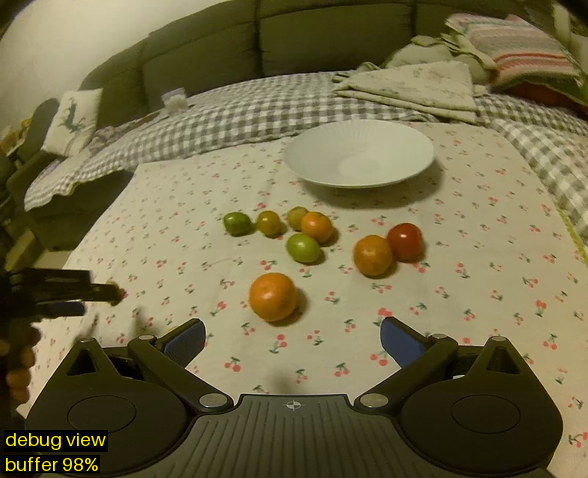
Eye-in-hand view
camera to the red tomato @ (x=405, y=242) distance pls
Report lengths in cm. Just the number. 23.9
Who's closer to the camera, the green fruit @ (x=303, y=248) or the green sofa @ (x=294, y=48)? green fruit
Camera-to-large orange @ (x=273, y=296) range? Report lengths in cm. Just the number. 22.0
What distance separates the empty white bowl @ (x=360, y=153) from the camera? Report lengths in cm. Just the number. 40.4
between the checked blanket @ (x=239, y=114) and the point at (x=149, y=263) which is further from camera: checked blanket @ (x=239, y=114)
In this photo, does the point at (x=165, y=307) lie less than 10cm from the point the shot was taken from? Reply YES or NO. NO
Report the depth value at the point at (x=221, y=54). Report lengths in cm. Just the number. 85.6
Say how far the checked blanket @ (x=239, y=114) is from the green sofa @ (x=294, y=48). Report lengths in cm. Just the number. 53.4
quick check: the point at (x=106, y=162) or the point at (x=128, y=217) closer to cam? point at (x=128, y=217)
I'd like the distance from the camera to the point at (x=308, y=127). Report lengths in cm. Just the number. 49.1
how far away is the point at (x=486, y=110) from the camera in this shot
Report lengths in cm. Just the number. 40.4
